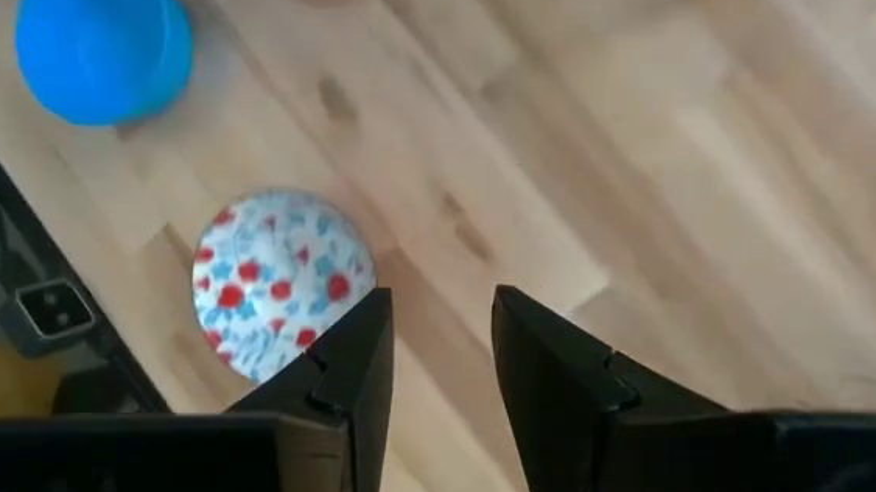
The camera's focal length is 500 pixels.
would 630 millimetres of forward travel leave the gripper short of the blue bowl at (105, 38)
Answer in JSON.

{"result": false}

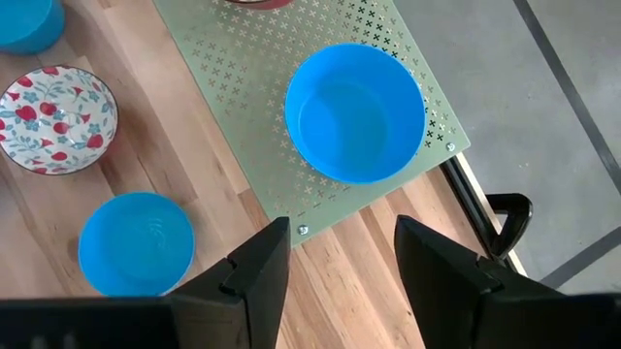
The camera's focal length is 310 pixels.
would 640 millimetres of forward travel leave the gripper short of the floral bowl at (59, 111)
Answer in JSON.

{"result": false}

